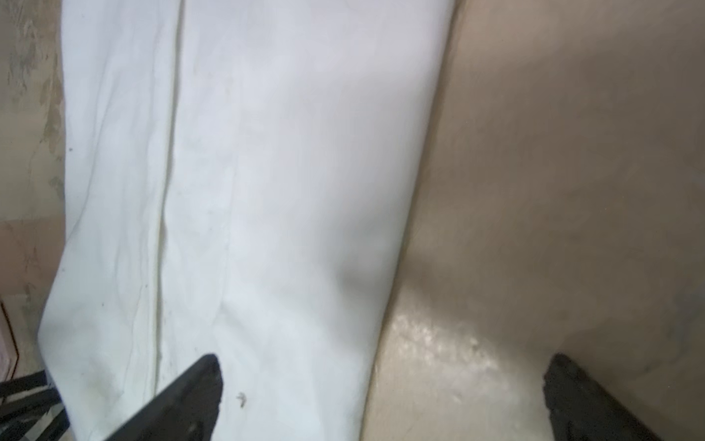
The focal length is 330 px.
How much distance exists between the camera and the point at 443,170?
0.103 m

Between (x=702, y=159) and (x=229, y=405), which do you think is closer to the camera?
(x=702, y=159)

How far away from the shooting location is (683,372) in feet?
0.253

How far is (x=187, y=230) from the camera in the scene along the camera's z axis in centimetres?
17.5

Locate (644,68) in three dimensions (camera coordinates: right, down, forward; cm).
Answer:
(7.1, -3.4, 7.2)

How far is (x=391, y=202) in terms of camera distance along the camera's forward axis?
115 mm

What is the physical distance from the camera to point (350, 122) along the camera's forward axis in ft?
0.374

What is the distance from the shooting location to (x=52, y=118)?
282 mm

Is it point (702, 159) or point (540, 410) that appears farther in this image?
point (540, 410)

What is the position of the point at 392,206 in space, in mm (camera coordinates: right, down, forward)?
(15, -5, 115)

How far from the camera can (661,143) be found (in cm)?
7.2

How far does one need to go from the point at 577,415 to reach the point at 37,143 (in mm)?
406

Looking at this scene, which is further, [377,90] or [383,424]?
[383,424]

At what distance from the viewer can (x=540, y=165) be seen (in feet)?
0.289

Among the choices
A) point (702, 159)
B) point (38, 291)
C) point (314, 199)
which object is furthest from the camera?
point (38, 291)

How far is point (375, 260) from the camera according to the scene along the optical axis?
0.123 m

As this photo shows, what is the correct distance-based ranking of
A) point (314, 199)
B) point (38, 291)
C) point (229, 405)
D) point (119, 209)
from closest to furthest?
point (314, 199)
point (229, 405)
point (119, 209)
point (38, 291)

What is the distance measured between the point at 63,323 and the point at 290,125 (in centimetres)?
28.0

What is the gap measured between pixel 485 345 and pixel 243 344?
10.6 centimetres

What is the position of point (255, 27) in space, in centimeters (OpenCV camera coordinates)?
(-3.7, -7.0, 12.8)

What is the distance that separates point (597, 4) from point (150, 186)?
0.208 metres

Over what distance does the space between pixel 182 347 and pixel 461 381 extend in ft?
0.498

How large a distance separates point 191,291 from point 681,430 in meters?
0.192
